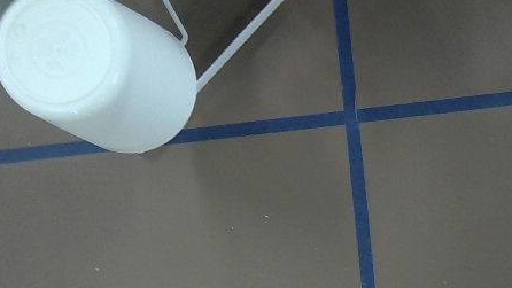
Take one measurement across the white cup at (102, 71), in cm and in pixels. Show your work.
True size ≈ 9.9 cm
Edges: (0, 21), (189, 115)
Size in the image = √((189 − 0)² + (115 − 21)²) = 211 px
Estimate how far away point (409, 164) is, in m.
0.38
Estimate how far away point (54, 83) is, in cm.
21.8
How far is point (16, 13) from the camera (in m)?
0.22
